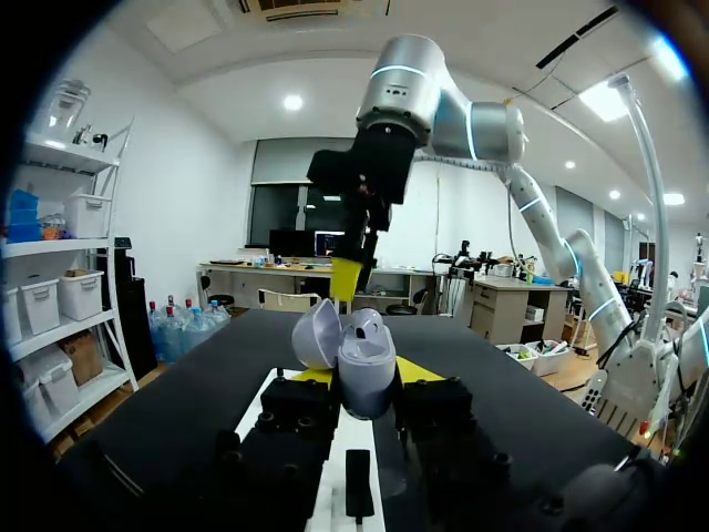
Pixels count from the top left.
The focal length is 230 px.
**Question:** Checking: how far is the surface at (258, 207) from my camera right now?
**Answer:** 289.3 cm.

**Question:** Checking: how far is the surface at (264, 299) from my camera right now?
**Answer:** 148.5 cm.

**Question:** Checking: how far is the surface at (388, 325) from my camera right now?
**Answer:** 64.5 cm.

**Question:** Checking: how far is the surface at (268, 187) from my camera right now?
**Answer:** 288.5 cm.

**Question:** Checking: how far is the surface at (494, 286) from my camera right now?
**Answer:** 164.0 cm.

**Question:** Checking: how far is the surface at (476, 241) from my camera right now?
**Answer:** 283.4 cm.

